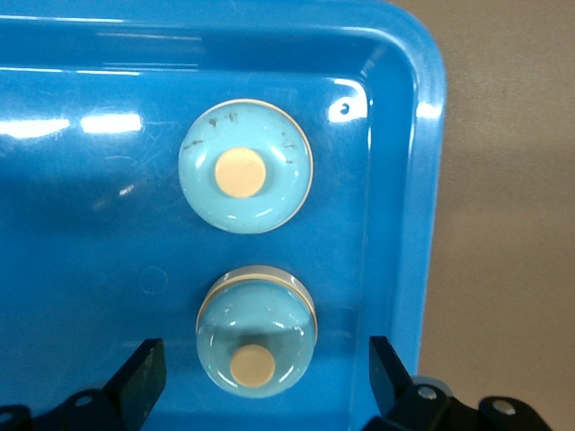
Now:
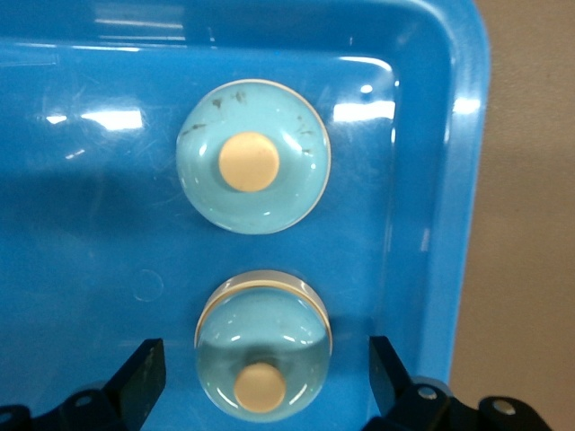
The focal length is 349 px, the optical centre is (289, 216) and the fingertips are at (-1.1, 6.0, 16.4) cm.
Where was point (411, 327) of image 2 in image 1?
[384, 314]
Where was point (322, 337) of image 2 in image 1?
[307, 323]
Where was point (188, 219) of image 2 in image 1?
[189, 221]
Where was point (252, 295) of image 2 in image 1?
[246, 287]
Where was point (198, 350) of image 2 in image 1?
[199, 336]
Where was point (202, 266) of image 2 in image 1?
[202, 262]
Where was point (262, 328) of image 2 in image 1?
[254, 315]
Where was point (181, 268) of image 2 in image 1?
[183, 264]
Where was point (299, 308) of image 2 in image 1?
[288, 298]
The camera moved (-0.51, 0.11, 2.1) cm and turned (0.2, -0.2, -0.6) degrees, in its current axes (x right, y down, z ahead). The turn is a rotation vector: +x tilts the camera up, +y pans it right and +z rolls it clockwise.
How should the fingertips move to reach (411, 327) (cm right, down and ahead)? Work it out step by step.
In image 1: (384, 314)
Lens distortion: small
With the camera's turn undone = (384, 314) rotated by (-0.2, 0.2, 0.6) degrees = (384, 316)
Disparity in x = 384 − 411 = -27 px
Pixels from centre = 384 − 289 = 95 px
Depth = (focal length × move right − pixels from centre × move ahead) / disparity = (349 × (-0.51) − 95 × 2.1) / (-27) = (-177.99 − 199.5) / (-27) = -377.49 / (-27) = 14.0 cm
Right of the camera = (x − centre x) × depth / focal length = (411 − 289) × 14.0 / 349 = 4.9 cm
Down from the camera = (y − centre y) × depth / focal length = (327 − 216) × 14.0 / 349 = 4.5 cm
From the fingertips = (right, down, depth) − fingertips = (4.9, 4.5, 14.0) − (-1.1, 6.0, 16.4) = (6.0, -1.5, -2.4) cm
Between the fingers? no
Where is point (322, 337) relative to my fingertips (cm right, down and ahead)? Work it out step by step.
In image 1: (307, 323)
Lens distortion: small
With the camera's turn undone = (307, 323) rotated by (-0.2, 0.2, 0.6) degrees = (307, 325)
Disparity in x = 307 − 322 = -15 px
Pixels from centre = 307 − 289 = 18 px
Depth = (focal length × move right − pixels from centre × move ahead) / disparity = (349 × (-0.51) − 18 × 2.1) / (-15) = (-177.99 − 37.8) / (-15) = -215.79 / (-15) = 14.4 cm
Right of the camera = (x − centre x) × depth / focal length = (322 − 289) × 14.4 / 349 = 1.4 cm
Down from the camera = (y − centre y) × depth / focal length = (337 − 216) × 14.4 / 349 = 5.0 cm
From the fingertips = (right, down, depth) − fingertips = (1.4, 5.0, 14.4) − (-1.1, 6.0, 16.4) = (2.5, -1.0, -2.0) cm
Between the fingers? maybe
